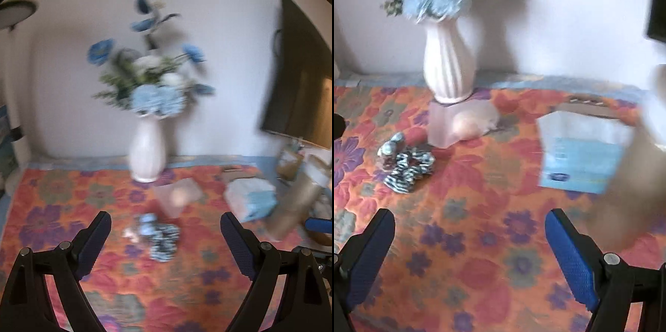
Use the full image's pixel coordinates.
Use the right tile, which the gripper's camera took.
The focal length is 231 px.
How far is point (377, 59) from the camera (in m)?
0.535
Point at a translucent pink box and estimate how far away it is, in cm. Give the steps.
Position in the image: (462, 121)
Edge pixels: (426, 126), (499, 120)
Apparent size = √((499 - 426)² + (126 - 120)²) = 73 px
Real size ≈ 10.9 cm
Depth = focal length · real size / apparent size = 231 · 10.9 / 73 = 34.5 cm
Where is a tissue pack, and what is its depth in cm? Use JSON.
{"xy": [582, 155], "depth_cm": 23.7}
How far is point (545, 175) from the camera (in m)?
0.259
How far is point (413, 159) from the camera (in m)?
0.318
